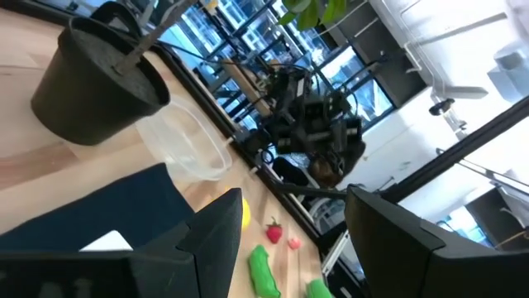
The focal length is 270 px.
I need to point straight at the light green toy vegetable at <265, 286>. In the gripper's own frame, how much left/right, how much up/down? left by 1.3 centimeters / down by 26.0 centimeters
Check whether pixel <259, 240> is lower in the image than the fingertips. yep
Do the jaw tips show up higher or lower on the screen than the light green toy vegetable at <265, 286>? higher
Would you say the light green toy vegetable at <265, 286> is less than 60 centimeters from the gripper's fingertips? yep
